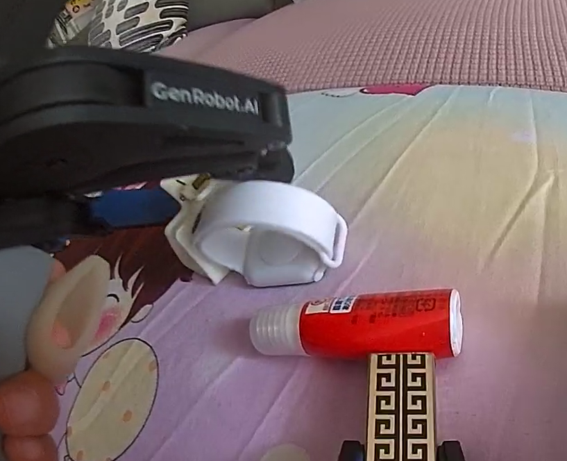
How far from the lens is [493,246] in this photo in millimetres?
151

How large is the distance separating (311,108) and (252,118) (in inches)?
7.84

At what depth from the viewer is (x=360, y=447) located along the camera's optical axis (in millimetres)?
99

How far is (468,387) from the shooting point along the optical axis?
11.6 cm

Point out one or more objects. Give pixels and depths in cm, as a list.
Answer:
- slick patterned bar (400, 450): 9.7 cm

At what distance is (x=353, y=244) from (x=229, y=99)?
0.093 metres

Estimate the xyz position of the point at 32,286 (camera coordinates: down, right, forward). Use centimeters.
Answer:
(1.0, -6.8, 10.1)

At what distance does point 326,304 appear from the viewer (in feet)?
0.468

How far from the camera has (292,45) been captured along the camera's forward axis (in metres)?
0.479

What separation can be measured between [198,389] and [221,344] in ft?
0.070

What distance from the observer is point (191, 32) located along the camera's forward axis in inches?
38.25

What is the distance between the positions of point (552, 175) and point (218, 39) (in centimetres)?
81.7

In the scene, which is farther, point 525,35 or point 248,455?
point 525,35

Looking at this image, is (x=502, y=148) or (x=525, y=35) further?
(x=525, y=35)

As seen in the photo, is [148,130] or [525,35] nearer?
[148,130]

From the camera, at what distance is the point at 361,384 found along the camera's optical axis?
0.439 ft

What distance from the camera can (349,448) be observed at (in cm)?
9.9

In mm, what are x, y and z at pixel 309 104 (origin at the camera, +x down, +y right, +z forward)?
(-95, 15, 313)
